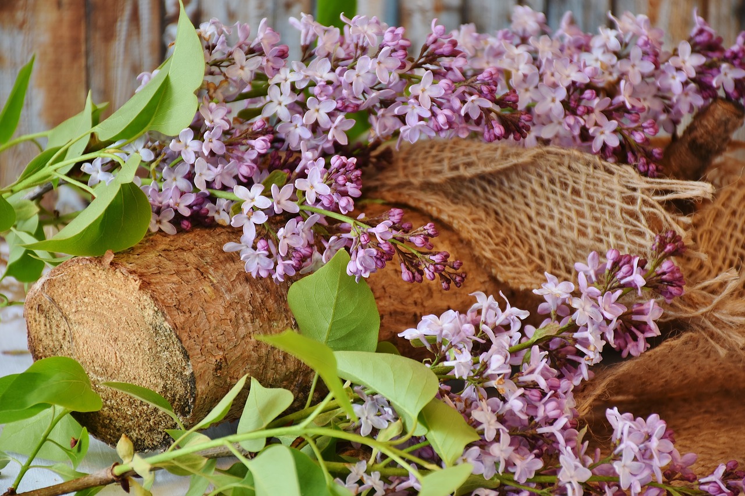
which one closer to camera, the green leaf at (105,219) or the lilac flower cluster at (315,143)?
the green leaf
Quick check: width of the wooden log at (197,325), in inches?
3.4 in
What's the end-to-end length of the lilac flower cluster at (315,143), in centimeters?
21.4 cm
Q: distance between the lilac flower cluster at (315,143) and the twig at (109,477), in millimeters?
199 mm
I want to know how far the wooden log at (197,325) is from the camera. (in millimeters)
442 mm
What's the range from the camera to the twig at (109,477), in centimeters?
39.6 cm
